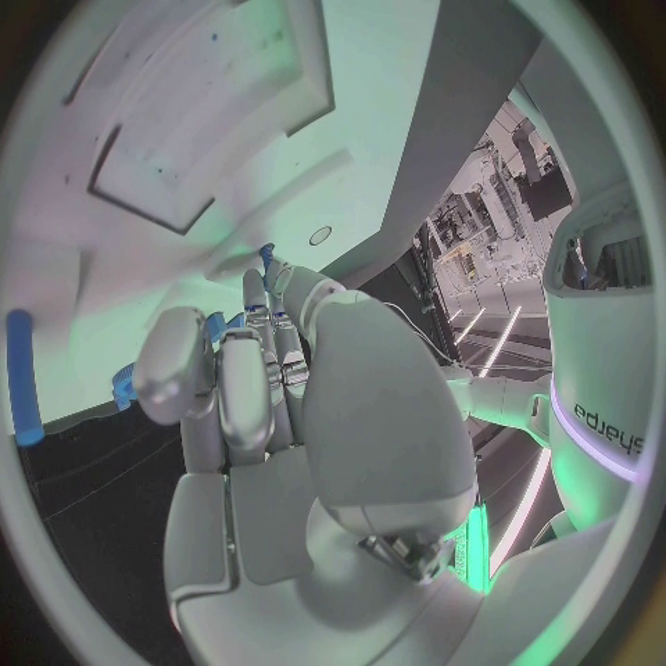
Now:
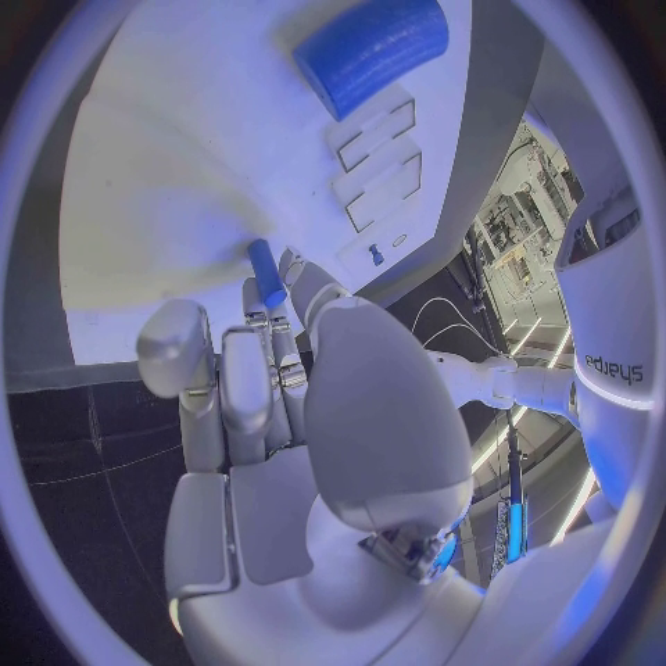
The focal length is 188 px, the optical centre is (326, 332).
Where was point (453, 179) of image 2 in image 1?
[414, 140]
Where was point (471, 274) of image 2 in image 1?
[420, 272]
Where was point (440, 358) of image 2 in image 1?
hidden
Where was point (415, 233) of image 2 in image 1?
[350, 225]
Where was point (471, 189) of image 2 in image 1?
[436, 168]
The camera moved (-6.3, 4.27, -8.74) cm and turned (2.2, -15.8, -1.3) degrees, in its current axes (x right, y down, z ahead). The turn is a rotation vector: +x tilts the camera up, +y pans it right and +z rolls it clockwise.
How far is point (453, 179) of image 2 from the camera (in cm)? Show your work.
Match in image 1: (414, 140)
Lens distortion: too large to triangulate
Depth ≈ 17.3 cm
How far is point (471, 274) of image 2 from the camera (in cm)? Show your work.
Match in image 1: (420, 272)
Lens distortion: too large to triangulate
Depth ≈ 65.1 cm
